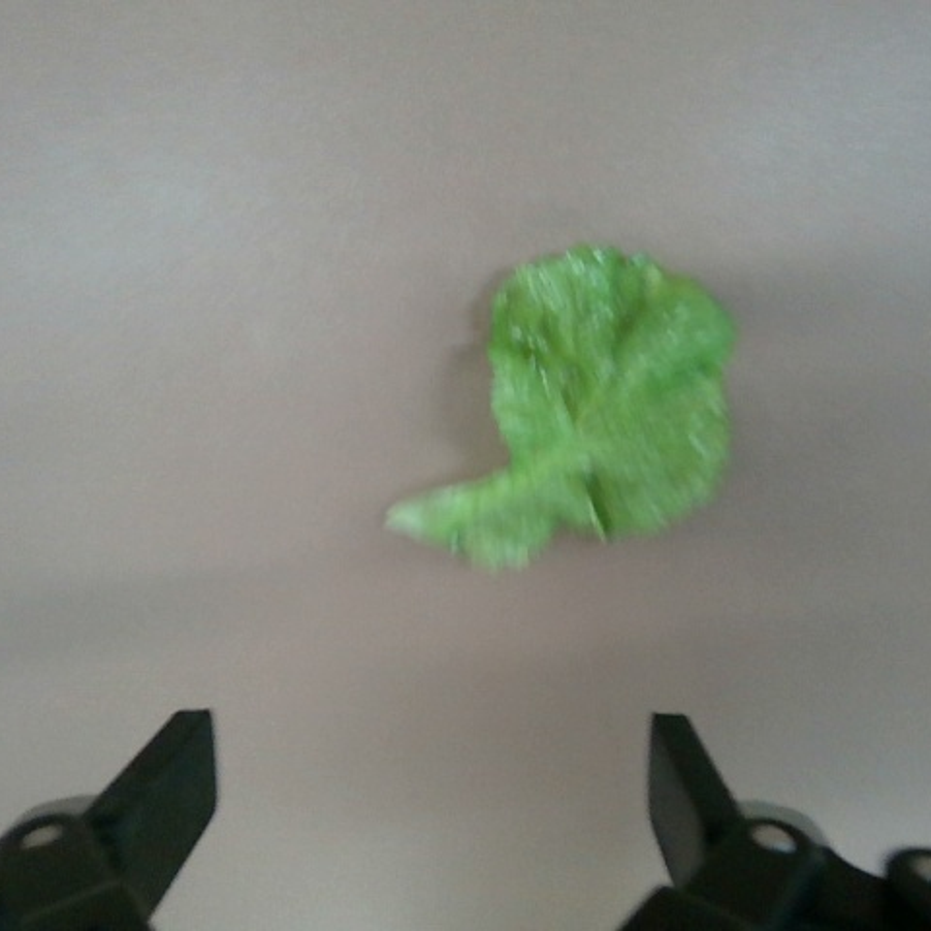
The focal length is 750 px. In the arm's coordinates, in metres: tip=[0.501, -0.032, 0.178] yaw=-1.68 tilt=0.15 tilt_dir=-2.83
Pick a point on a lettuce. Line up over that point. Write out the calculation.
Lettuce: pixel (609, 344)
Spot straight below the gripper: (430, 520)
Offset right in the image ~ 0.079 m
Offset up in the image ~ 0.078 m
Image right, in the arm's axes = (cos(yaw), sin(yaw)) = (cos(-1.68), sin(-1.68)) = (-0.109, -0.994)
Image up, in the arm's axes = (-sin(yaw), cos(yaw)) = (0.994, -0.109)
Move = offset right * image right + offset up * image up = 0.079 * (-0.109, -0.994) + 0.078 * (0.994, -0.109) = (0.069, -0.087) m
Target = tip + move = (0.501, -0.032) + (0.069, -0.087) = (0.570, -0.119) m
Distance to move = sqrt(0.069**2 + (-0.087)**2) = 0.111 m
Already lined up (within 0.02 m)? 0.111 >= 0.02, so no
